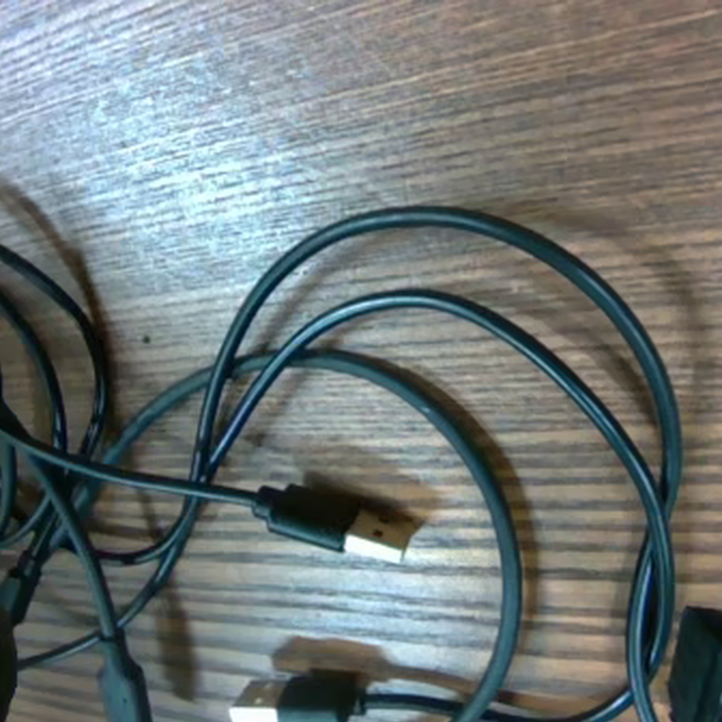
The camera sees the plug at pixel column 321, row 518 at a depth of 15.0 centimetres.
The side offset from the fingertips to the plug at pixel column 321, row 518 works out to 0.7 centimetres left.
